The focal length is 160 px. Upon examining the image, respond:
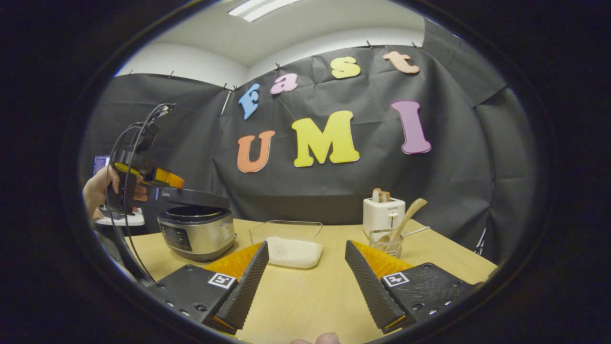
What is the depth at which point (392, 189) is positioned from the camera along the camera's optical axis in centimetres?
67.4

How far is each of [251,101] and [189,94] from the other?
0.58 m

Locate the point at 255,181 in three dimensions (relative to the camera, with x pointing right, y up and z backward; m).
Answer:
(-0.316, 0.037, -1.006)

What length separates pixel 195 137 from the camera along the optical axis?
1021 millimetres

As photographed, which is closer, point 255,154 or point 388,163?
point 388,163

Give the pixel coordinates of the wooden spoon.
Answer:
(405, 217)

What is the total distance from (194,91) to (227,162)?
816 mm

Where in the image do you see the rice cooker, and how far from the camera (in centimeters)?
[196, 231], 34.1 centimeters

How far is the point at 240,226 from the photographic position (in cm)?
85.5

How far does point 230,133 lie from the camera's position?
3.716 feet

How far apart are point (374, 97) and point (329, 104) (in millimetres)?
270

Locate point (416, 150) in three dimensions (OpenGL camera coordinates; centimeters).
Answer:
(54.0, 19.2, -59.5)

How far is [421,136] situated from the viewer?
1.872 feet

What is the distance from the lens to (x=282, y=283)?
0.30 m

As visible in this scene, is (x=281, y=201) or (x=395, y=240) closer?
(x=395, y=240)

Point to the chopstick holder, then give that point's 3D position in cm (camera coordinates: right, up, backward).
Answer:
(387, 242), at (20.5, -15.5, -31.8)

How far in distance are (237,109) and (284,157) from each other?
2.533 ft

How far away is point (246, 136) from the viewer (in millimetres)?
1073

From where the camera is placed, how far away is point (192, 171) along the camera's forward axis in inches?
40.32

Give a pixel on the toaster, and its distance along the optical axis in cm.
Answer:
(383, 215), 48.2 cm

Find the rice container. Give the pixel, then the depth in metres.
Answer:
[289,243], 0.395 metres

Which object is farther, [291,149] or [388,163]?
[291,149]
